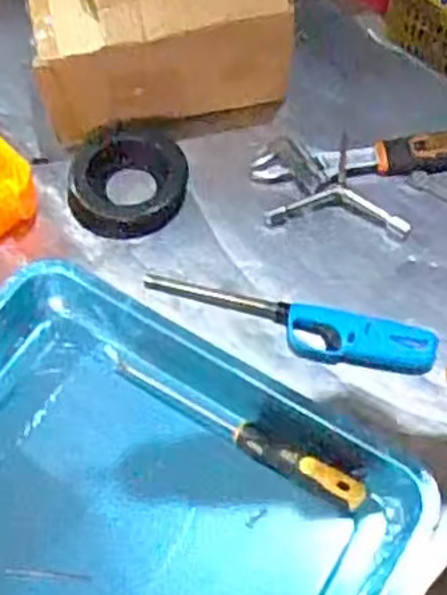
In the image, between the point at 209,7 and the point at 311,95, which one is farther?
the point at 311,95

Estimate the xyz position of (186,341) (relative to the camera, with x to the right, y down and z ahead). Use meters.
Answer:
(-0.029, 0.035, 0.693)

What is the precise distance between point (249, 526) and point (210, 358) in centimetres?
13.2

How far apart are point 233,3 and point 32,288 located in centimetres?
30.8

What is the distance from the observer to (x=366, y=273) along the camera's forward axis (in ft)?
2.526

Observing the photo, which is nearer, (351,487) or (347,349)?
(351,487)

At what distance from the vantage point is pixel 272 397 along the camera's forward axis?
2.187 feet

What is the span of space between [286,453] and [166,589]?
0.451 feet

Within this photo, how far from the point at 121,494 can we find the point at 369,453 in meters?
0.196

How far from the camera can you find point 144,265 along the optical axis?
2.549ft

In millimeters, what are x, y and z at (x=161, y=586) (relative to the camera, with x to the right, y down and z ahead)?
(-47, 219, 661)

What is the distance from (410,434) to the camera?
2.264 ft

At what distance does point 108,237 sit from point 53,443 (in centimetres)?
19.6

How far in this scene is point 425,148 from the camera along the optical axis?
2.672ft

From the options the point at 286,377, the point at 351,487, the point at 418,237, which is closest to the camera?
the point at 351,487

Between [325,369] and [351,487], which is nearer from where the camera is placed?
[351,487]

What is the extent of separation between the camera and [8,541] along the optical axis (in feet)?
2.189

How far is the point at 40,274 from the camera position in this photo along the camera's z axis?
2.358 feet

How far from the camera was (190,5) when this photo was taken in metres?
0.773

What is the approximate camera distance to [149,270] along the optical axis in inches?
30.55

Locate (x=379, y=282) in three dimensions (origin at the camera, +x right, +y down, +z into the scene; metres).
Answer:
(0.141, -0.013, 0.767)

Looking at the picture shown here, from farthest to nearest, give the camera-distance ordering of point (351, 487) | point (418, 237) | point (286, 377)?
1. point (418, 237)
2. point (286, 377)
3. point (351, 487)

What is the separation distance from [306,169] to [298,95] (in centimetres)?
9.1
